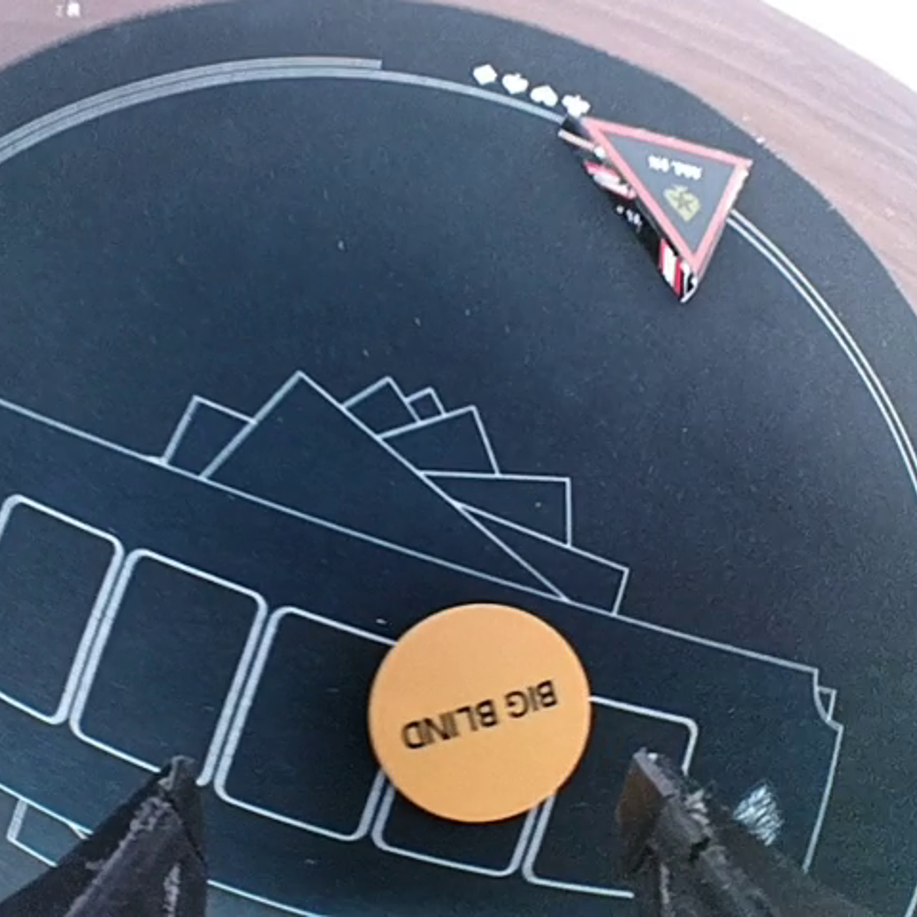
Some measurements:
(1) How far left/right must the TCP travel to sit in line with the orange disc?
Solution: 0.014 meters right.
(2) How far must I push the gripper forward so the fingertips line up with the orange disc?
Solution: Roughly 0.035 meters.
